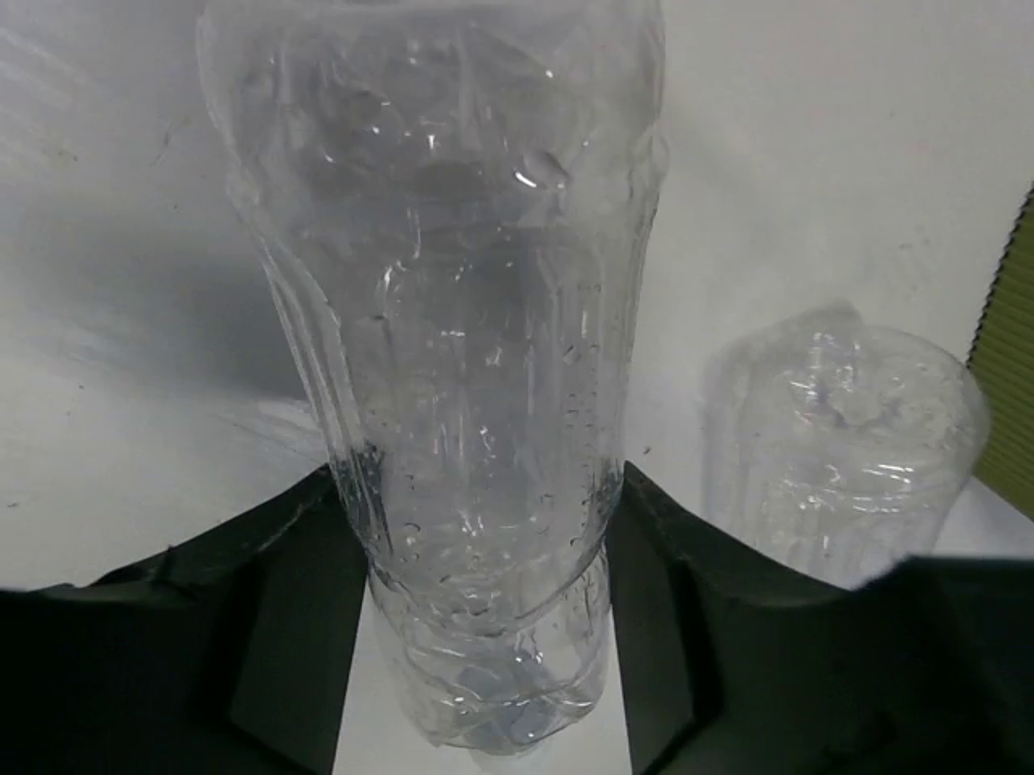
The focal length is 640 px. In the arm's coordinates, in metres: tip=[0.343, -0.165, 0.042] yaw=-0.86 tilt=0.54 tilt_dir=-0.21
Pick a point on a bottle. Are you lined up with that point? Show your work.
Bottle: pixel (454, 291)
Where the gripper would land: (488, 460)
Offset right in the image ≈ -0.003 m
Offset up in the image ≈ 0.039 m
Image right, in the arm's axes = (cos(yaw), sin(yaw)) = (cos(-0.86), sin(-0.86)) = (0.652, -0.758)
Image up, in the arm's axes = (-sin(yaw), cos(yaw)) = (0.758, 0.652)
Move = offset right × image right + offset up × image up = -0.003 × (0.652, -0.758) + 0.039 × (0.758, 0.652) = (0.028, 0.028) m
New position = tip + move = (0.343, -0.165) + (0.028, 0.028) = (0.371, -0.137) m
Length of the move = √(0.028² + 0.028²) = 0.040 m
Lined up (within 0.02 m)? 0.040 ≥ 0.02, so no
